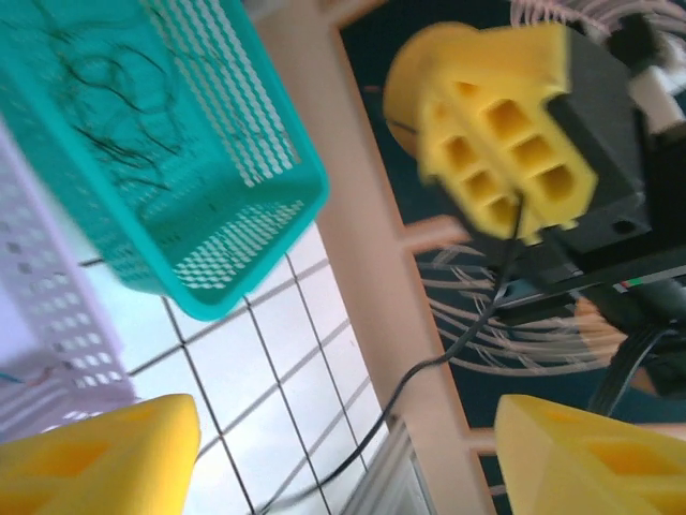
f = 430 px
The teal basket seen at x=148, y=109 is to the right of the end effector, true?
nope
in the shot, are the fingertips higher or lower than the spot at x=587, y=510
In the shot, the fingertips appear higher than the spot at x=587, y=510.
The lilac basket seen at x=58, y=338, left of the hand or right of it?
To reach the lilac basket seen at x=58, y=338, the hand has to go left.
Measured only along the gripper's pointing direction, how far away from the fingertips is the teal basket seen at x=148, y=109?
The forward distance from the fingertips along the gripper's pointing direction to the teal basket seen at x=148, y=109 is 38.2 centimeters.
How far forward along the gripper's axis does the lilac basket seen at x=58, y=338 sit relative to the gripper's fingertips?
Along the gripper's pointing direction, the lilac basket seen at x=58, y=338 lies ahead of the fingertips by 16.8 centimeters.
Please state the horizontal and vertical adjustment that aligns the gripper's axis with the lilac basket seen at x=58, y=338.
Aligning the claw with the lilac basket seen at x=58, y=338 in the tool frame takes 19.9 centimeters to the left and 10.7 centimeters down.
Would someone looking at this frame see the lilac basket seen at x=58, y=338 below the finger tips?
Nope.
